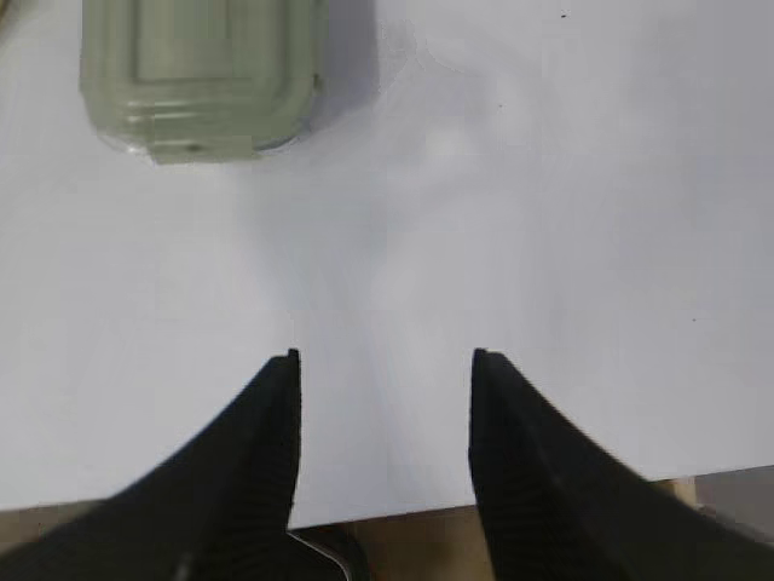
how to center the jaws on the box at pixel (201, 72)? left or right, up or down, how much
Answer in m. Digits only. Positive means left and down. [+0.075, -0.044]
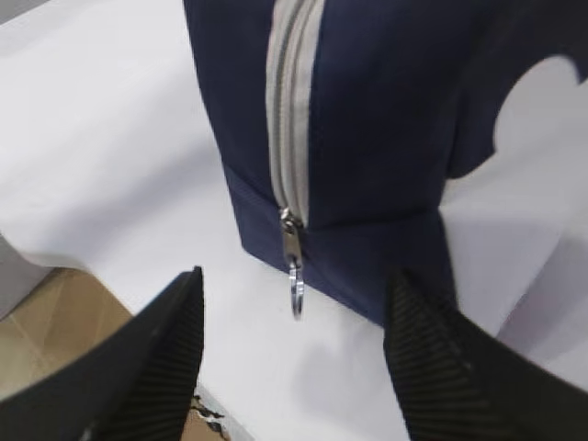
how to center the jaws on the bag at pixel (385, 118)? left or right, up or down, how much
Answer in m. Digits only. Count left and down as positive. [-0.029, -0.041]
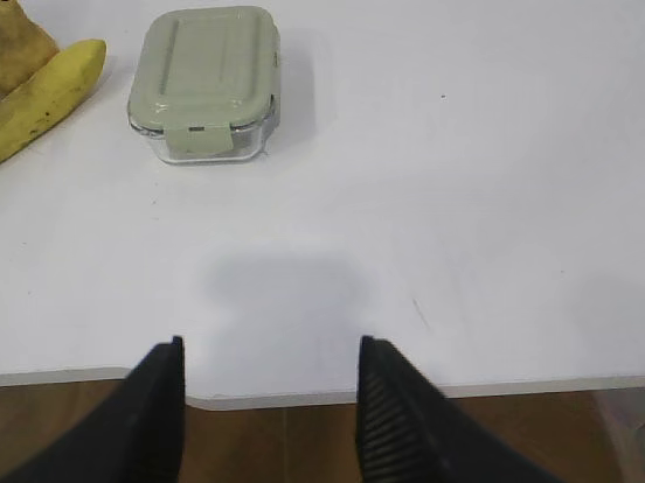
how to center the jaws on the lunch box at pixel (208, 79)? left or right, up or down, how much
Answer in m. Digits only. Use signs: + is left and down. [+0.035, -0.022]
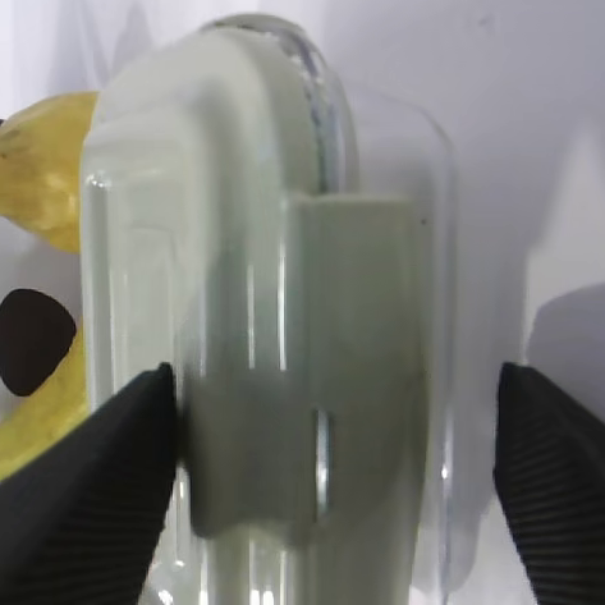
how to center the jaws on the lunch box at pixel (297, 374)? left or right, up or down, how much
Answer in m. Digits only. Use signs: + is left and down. [+0.006, -0.018]
